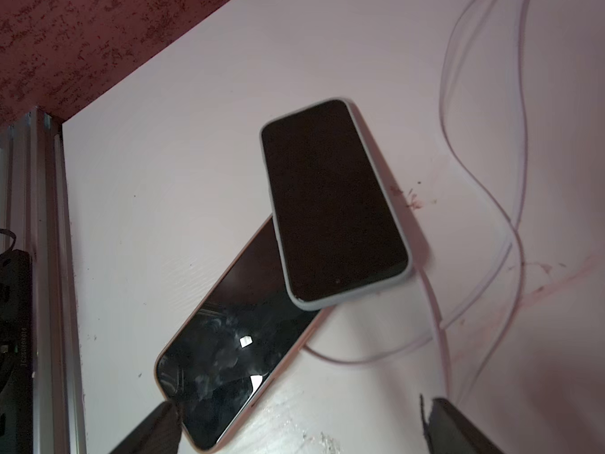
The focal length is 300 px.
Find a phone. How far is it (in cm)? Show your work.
Pixel: (341, 239)
Endpoints: (273, 220), (382, 185)
Apparent size = sqrt((382 - 273)**2 + (220 - 185)**2) = 114 px
Physical size ~ 7.4 cm
Depth = focal length * physical size / apparent size = 300 * 7.4 / 114 = 19.5 cm
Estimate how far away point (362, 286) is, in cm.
17.2
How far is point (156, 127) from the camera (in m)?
0.313
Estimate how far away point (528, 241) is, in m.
0.174
